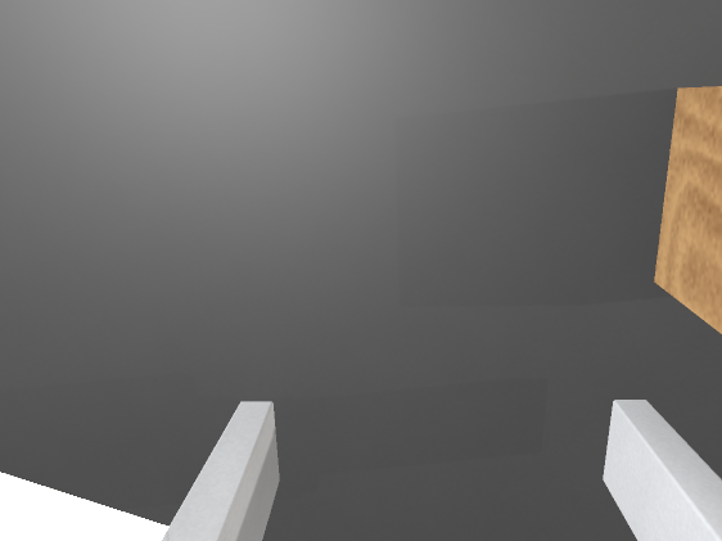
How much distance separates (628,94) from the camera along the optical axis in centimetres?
10.0

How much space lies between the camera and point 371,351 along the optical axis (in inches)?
4.75

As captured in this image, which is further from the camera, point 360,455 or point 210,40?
point 360,455

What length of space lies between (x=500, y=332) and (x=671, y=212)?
4.0 cm

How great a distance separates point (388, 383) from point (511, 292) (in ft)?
0.111

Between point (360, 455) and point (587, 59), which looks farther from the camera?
point (360, 455)

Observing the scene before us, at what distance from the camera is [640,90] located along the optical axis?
0.100 m

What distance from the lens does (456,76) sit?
0.102m

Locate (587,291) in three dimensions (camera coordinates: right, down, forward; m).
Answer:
(0.047, 0.004, 0.112)

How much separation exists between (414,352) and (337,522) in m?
0.050

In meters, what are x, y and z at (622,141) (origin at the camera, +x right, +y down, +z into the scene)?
(0.049, -0.024, 0.103)

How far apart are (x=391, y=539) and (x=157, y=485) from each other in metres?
0.059

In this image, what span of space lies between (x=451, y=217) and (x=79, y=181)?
77 mm

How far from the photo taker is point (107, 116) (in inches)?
4.37

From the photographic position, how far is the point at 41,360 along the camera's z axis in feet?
0.424

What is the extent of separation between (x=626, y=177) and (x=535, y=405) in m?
0.052

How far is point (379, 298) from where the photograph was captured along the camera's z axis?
4.59 inches

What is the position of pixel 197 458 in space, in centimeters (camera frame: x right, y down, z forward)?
(-3.9, 4.5, 13.3)

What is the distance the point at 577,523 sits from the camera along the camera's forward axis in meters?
0.129

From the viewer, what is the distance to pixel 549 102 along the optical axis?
0.334ft
